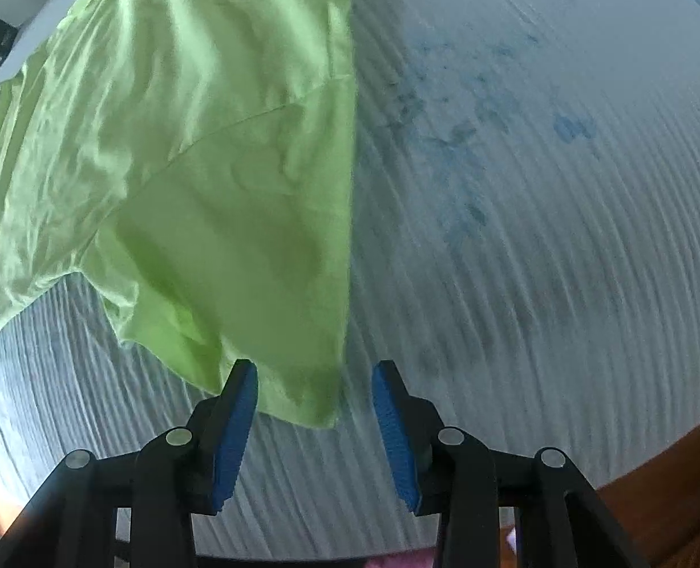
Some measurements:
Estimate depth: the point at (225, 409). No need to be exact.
About 9 centimeters from the camera.
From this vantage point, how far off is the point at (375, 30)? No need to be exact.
It's about 14 centimeters away.
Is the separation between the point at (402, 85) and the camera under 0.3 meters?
Yes
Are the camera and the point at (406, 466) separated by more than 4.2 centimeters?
Yes
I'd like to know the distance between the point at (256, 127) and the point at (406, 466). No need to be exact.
That's roughly 15 centimeters.
